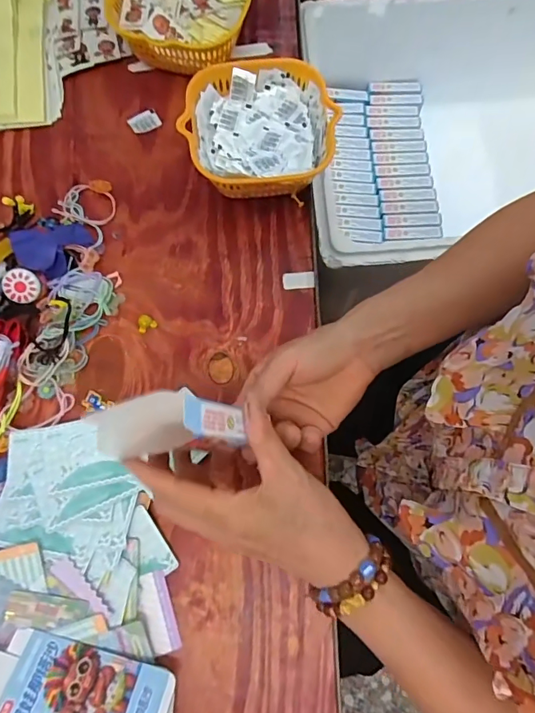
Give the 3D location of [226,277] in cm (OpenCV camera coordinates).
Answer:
(-4.2, -7.9, 44.6)

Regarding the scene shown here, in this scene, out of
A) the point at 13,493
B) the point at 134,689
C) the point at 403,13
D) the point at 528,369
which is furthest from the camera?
the point at 403,13

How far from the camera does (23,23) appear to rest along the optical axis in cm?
50.2

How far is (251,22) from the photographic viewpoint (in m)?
0.52

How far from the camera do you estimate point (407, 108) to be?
758mm

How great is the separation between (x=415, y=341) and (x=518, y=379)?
4.68 inches

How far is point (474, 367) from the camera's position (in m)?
0.27

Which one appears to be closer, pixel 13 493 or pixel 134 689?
pixel 134 689

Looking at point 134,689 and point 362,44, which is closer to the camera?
point 134,689

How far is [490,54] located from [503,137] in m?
0.17

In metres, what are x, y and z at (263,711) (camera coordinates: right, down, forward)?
(-0.003, 0.283, 0.353)

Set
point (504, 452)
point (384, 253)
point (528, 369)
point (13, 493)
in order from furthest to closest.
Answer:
point (384, 253), point (13, 493), point (504, 452), point (528, 369)

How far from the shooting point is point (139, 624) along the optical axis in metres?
0.36

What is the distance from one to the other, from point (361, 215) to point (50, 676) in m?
0.68

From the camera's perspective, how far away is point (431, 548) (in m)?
0.28

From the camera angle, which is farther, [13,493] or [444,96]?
[444,96]

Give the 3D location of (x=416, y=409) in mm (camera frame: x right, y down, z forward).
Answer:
(143, 51, 424)

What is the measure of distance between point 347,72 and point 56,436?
71.5 centimetres

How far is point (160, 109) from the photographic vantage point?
1.614ft

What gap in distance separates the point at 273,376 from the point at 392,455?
0.573 ft

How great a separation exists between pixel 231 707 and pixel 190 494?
215 millimetres

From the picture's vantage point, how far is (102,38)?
1.672 feet

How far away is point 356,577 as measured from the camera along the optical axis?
265mm
